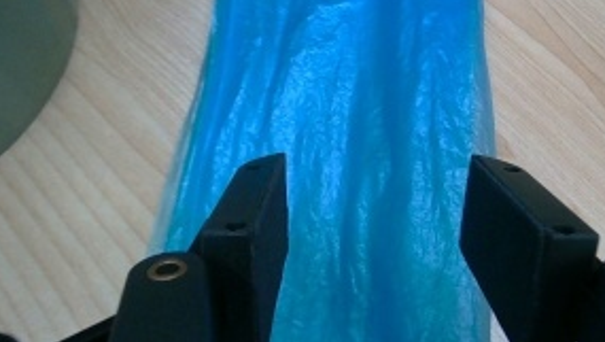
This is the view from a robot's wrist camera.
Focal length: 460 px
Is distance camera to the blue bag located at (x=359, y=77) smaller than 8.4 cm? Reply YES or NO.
NO.

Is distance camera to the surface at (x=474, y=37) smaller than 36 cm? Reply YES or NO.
YES.

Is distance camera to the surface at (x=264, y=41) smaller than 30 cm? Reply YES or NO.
YES.

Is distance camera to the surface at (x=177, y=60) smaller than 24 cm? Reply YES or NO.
YES.

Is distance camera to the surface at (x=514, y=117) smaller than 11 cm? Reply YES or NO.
NO.

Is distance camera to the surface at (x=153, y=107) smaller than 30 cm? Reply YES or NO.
YES.

